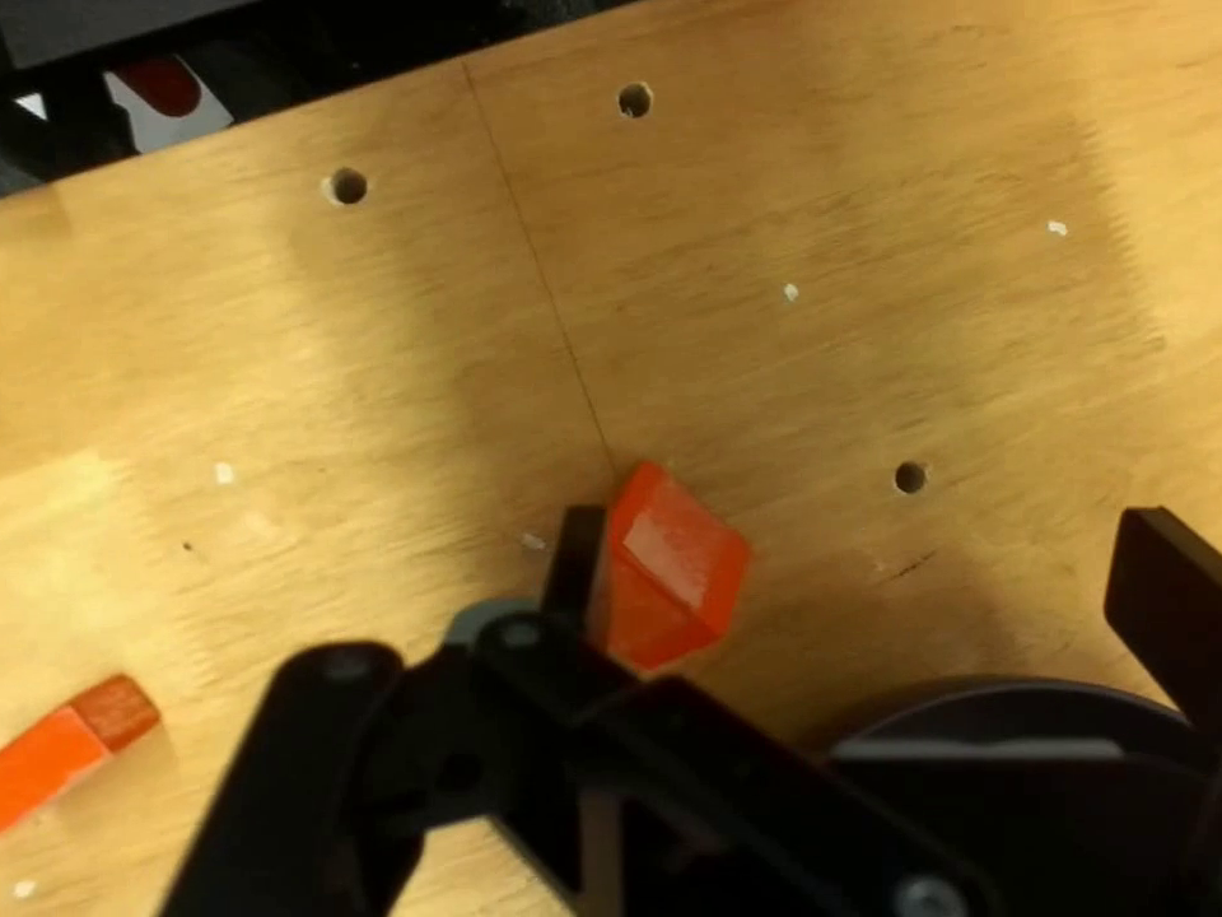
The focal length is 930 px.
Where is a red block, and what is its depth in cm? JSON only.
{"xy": [679, 558], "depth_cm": 23.4}
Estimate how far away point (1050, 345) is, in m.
0.277
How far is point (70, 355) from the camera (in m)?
0.240
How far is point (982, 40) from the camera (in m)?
0.271
